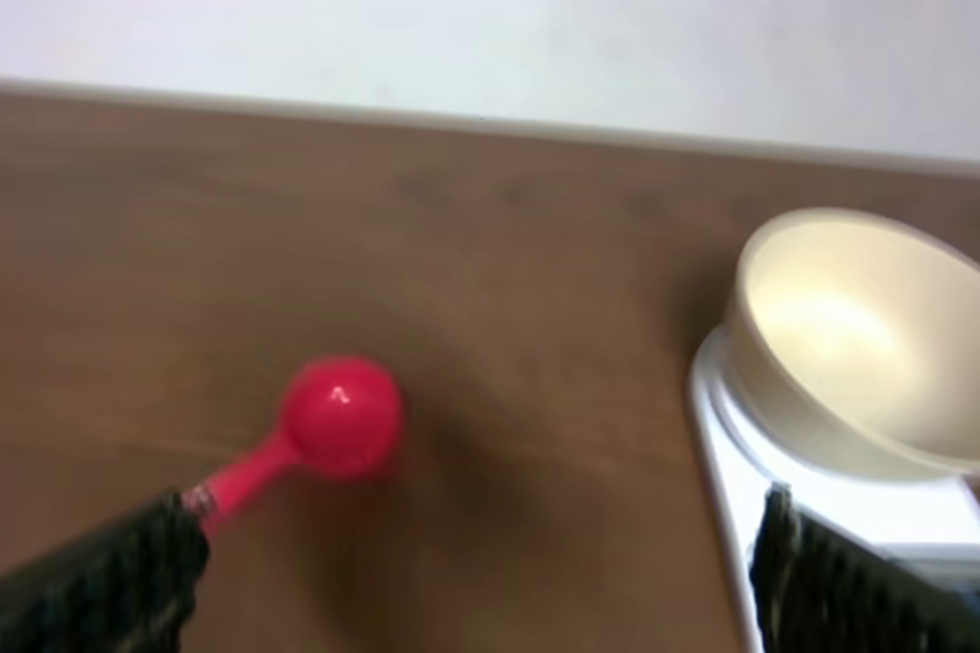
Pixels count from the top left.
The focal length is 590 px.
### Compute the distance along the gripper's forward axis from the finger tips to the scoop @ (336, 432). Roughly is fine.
The scoop @ (336, 432) is 19 cm ahead.

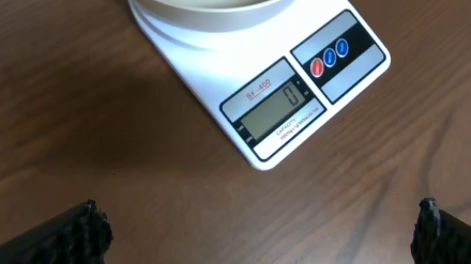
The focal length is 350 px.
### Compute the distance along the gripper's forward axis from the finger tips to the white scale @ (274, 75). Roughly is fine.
The white scale @ (274, 75) is 19 cm ahead.

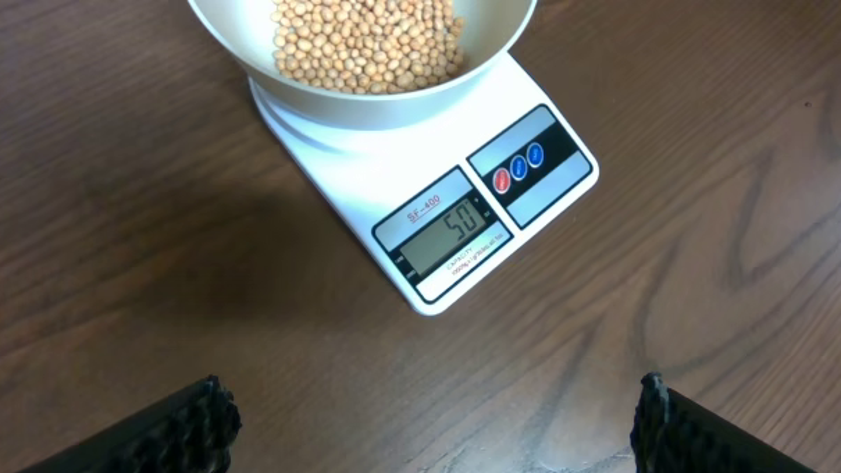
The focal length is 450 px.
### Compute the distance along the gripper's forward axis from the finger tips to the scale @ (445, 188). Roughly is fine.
The scale @ (445, 188) is 19 cm ahead.

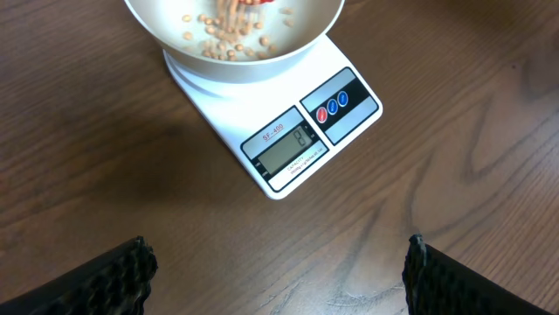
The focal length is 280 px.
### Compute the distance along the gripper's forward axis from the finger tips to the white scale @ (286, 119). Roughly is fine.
The white scale @ (286, 119) is 19 cm ahead.

